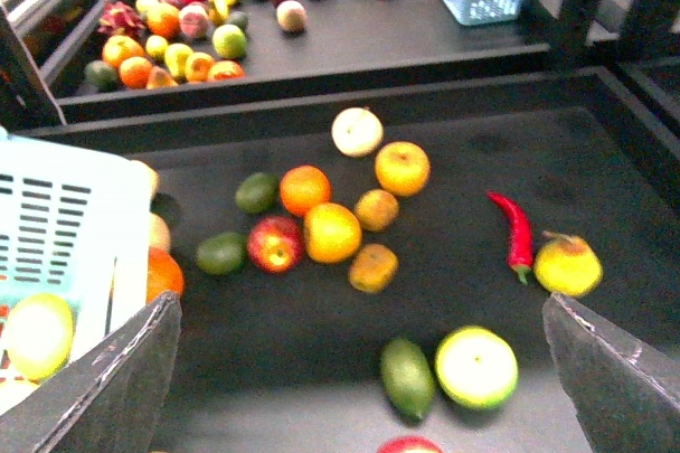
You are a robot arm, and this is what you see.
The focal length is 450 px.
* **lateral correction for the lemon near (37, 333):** left
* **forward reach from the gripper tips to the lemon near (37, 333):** 22.7 centimeters
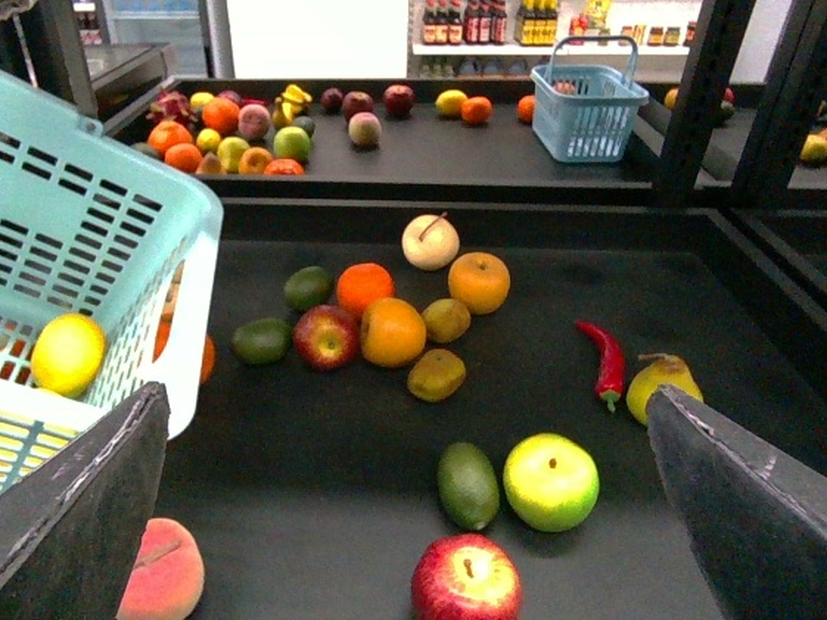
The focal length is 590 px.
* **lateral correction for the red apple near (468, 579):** right
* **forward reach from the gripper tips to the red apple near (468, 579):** 17.9 centimeters
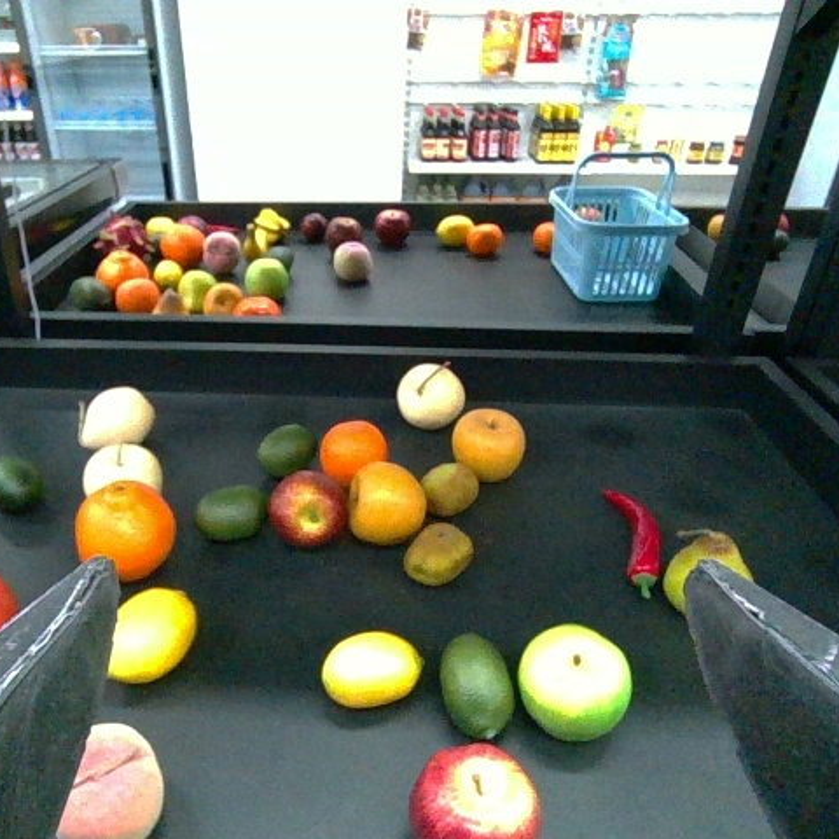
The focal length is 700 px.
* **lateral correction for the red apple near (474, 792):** right
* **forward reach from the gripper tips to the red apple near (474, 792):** 18.1 centimeters
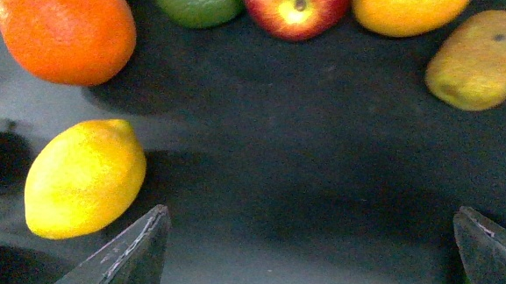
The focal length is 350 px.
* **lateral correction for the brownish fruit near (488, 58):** right
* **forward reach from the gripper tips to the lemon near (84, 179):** 9.4 centimeters
